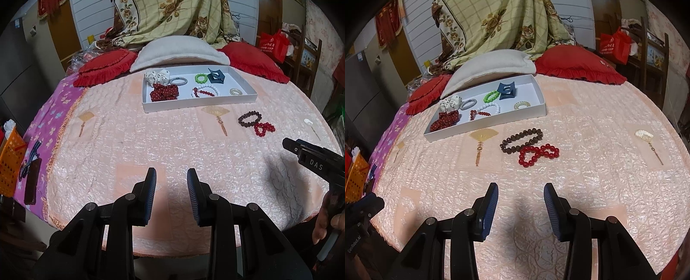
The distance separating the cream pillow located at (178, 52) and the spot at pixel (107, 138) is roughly 43 centimeters.
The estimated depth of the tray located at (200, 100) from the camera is 33 centimeters.
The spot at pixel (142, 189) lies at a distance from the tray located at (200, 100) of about 29 centimeters.
